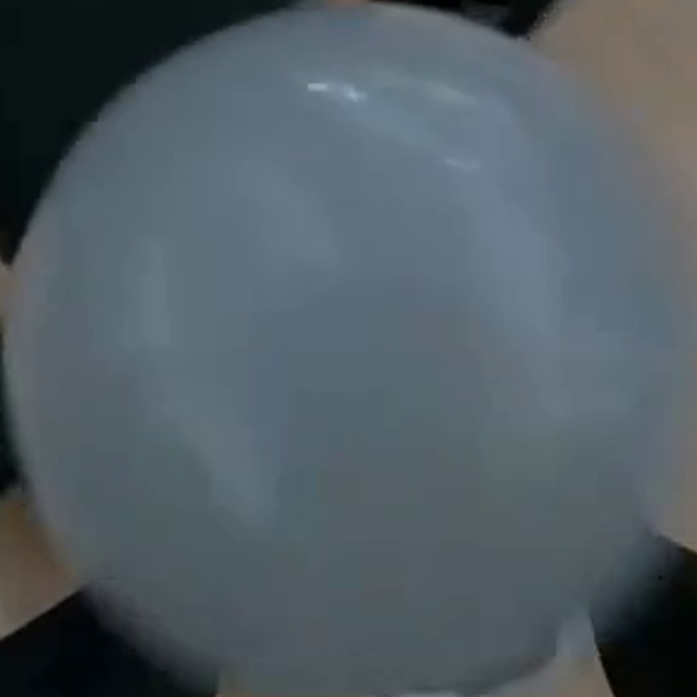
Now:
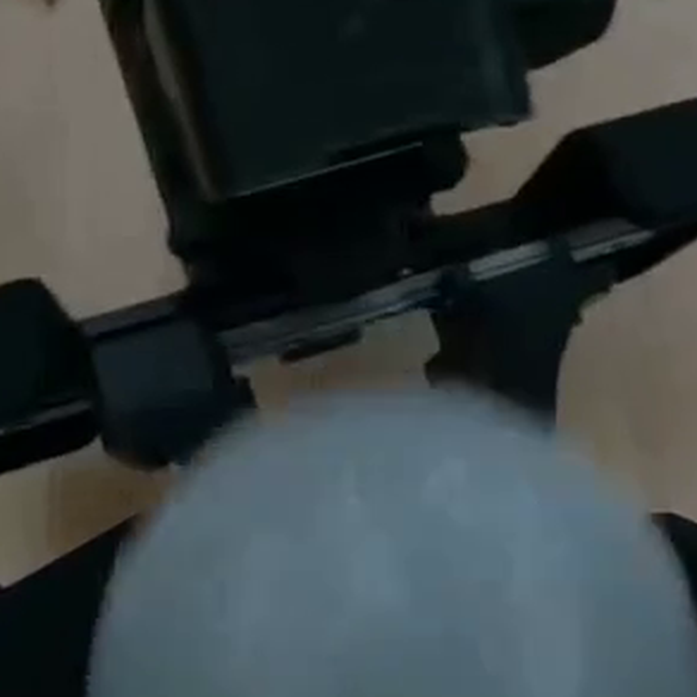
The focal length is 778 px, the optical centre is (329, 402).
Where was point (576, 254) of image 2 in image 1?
moved
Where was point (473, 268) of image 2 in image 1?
moved
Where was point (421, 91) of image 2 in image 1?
moved
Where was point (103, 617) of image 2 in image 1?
on the gripper
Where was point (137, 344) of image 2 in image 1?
moved
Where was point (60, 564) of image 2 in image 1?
on the gripper
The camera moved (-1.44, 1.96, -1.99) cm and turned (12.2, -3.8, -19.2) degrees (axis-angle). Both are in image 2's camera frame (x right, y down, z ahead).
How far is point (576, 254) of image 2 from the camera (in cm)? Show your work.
Same point in image 1: it moved, so can't triangulate
Depth ~ 16.6 cm
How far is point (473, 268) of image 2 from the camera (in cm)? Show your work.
Same point in image 1: it moved, so can't triangulate
Depth ~ 16.6 cm
